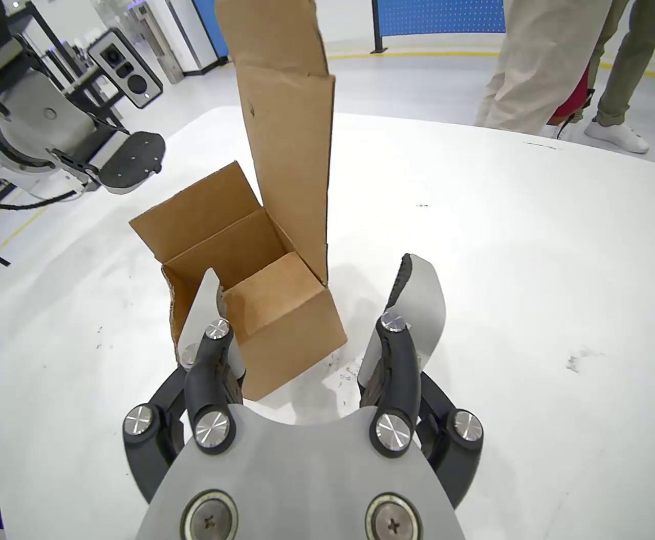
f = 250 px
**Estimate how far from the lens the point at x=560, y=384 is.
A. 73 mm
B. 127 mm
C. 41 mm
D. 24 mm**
B. 127 mm

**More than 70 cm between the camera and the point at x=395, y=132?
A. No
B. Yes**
A. No

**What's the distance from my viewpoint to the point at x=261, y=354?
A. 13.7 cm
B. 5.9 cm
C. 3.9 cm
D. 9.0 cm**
A. 13.7 cm

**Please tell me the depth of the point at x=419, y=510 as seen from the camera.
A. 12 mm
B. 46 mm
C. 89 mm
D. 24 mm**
B. 46 mm

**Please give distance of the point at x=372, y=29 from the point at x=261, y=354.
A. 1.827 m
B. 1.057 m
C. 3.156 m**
C. 3.156 m

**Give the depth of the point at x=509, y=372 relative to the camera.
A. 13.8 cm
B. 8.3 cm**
A. 13.8 cm

